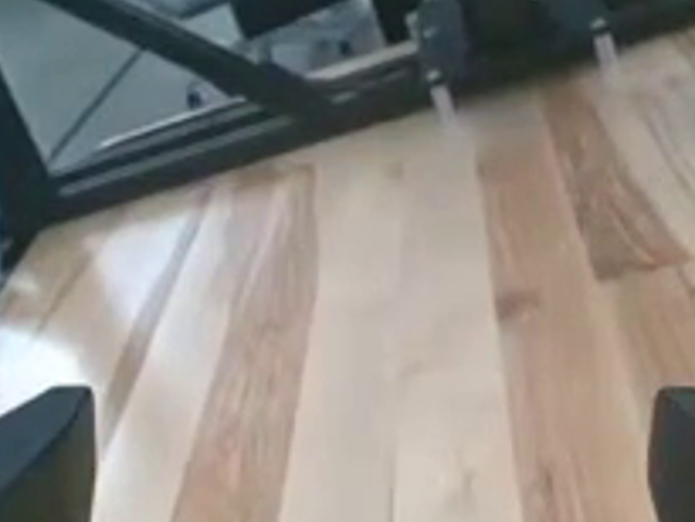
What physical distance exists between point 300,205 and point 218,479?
0.264 meters

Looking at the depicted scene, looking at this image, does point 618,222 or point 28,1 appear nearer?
point 618,222

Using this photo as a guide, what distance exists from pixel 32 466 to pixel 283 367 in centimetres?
41.6

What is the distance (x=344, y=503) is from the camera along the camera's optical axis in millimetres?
399

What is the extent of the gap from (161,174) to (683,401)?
70.7 centimetres

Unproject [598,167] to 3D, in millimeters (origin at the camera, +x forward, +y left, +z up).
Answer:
(574, -127, 48)

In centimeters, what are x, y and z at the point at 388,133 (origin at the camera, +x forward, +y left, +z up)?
(72.9, -2.5, 8.4)

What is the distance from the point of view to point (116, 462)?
47.4cm

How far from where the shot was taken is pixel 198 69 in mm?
746

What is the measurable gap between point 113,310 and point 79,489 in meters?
0.535

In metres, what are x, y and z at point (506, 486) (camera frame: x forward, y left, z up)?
(0.379, -0.053, -0.076)

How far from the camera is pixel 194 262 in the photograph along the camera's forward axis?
0.646 m

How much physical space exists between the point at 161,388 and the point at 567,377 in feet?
0.651

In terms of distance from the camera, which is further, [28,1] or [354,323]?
[28,1]

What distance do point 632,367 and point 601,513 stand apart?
78 mm

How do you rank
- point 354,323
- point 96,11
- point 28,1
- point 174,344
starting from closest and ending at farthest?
point 354,323, point 174,344, point 96,11, point 28,1

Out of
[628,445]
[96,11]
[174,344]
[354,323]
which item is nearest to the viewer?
[628,445]

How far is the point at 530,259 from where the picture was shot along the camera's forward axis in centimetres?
51.4

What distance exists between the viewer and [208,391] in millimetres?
503

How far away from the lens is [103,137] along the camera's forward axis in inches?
35.61

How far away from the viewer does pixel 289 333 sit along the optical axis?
0.527 m

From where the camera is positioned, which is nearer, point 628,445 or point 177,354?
point 628,445

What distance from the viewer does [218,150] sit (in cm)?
77.6
